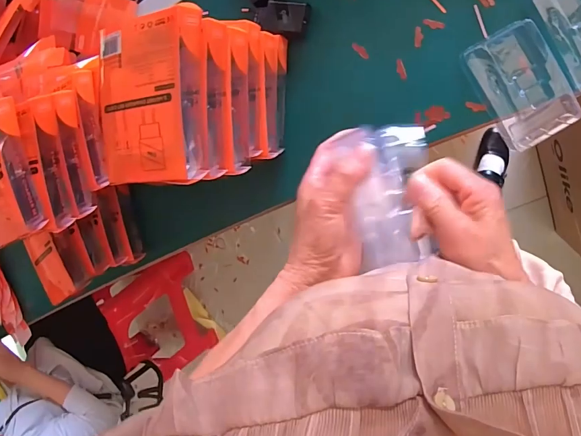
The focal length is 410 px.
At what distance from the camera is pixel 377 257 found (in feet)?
1.136

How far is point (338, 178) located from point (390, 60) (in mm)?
194

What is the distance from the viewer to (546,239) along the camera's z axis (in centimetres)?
113.7

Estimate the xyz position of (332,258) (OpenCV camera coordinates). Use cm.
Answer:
(3.2, 3.1, 32.1)

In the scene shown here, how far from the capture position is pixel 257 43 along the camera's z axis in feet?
1.257

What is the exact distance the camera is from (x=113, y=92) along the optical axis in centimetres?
30.4

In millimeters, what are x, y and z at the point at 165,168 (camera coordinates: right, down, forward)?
(-96, -36, 302)

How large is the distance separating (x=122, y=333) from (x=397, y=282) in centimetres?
117.9

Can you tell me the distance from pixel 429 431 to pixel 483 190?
189 mm

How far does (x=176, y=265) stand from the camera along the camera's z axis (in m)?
1.544

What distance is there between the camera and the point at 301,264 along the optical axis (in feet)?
1.076

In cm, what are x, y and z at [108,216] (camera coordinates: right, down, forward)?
(-26.7, -0.2, 55.5)

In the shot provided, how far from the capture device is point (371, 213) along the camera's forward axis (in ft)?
1.130

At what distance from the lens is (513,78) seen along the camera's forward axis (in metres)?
0.372

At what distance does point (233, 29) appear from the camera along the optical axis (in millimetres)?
339
